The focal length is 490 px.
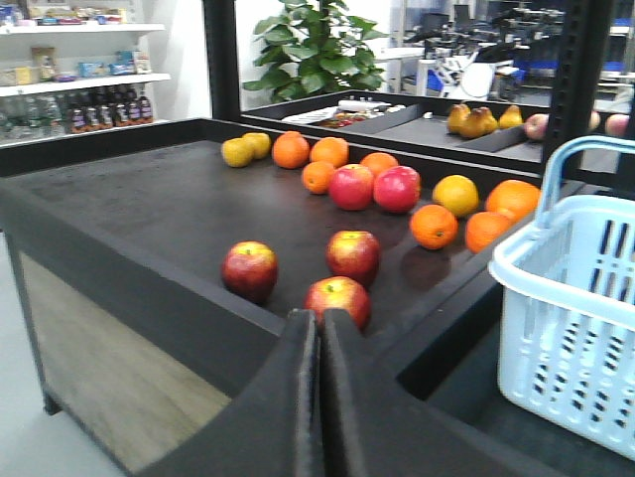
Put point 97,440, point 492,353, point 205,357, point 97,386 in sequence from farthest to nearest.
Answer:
point 97,440
point 97,386
point 205,357
point 492,353

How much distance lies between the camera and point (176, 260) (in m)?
0.797

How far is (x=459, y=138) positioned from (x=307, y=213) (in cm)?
81.2

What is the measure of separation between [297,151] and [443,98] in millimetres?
895

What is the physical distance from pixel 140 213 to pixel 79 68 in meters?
2.539

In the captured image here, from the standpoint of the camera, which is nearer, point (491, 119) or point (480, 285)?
point (480, 285)

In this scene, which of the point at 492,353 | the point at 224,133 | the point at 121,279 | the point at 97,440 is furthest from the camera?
the point at 224,133

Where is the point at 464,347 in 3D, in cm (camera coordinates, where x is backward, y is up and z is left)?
(-53.7, -13.5, -16.4)

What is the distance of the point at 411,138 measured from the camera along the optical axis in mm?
1602

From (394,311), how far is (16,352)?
1.558 metres

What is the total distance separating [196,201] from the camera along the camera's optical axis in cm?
107.0

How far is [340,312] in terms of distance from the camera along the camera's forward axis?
0.368ft

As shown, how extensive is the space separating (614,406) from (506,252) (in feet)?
0.502

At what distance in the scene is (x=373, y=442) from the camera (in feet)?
0.217

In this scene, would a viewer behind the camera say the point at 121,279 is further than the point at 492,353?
Yes

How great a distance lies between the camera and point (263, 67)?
3.330m

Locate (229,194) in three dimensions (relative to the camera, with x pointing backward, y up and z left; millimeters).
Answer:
(-1112, 65, 190)

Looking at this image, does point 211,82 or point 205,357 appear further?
point 211,82

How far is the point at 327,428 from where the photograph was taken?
0.100 meters

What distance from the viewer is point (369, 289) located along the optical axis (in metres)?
0.700

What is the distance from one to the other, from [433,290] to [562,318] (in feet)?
0.542

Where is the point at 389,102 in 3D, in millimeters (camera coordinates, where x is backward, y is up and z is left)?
(-2062, 503, -316)

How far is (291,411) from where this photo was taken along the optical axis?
7.4cm
